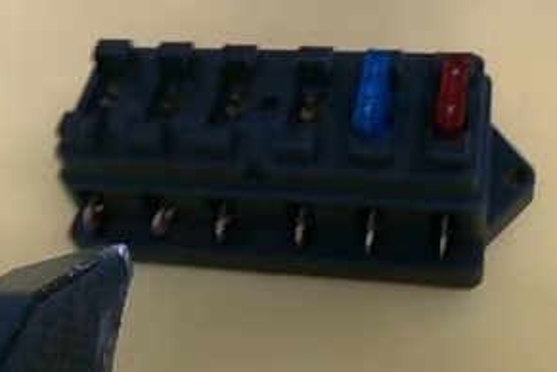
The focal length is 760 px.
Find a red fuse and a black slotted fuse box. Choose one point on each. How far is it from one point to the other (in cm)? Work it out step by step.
Red fuse: at (456, 69), depth ≈ 15.3 cm
Black slotted fuse box: at (311, 162), depth ≈ 15.0 cm
Offset in the image plane ≈ 3.5 cm
Depth offset = 15.3 - 15.0 = 0.3 cm
Straight-line distance = sqrt(offset in the image plane^2 + depth offset^2) = sqrt(3.5^2 + 0.3^2) = 3.5 cm
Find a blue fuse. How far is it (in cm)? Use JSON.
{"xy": [370, 117], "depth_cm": 14.9}
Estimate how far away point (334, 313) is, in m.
0.161
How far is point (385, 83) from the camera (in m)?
0.153
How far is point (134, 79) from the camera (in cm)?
16.8
